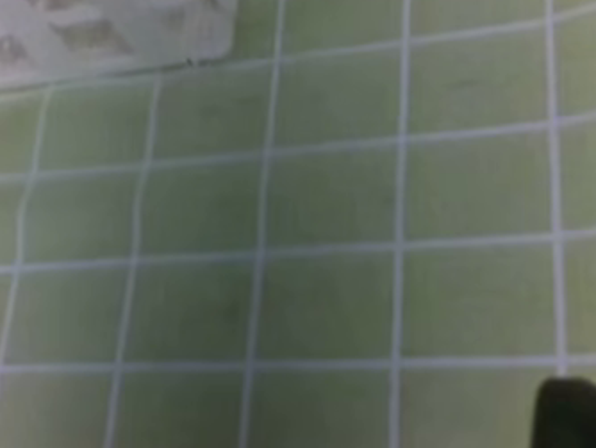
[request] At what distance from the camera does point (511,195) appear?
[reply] roughly 0.348m
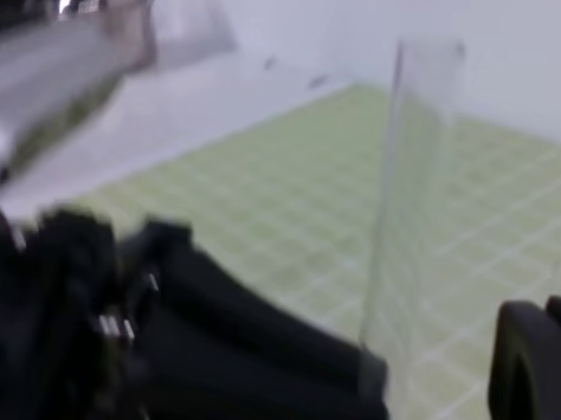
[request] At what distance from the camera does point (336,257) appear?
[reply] roughly 0.702m
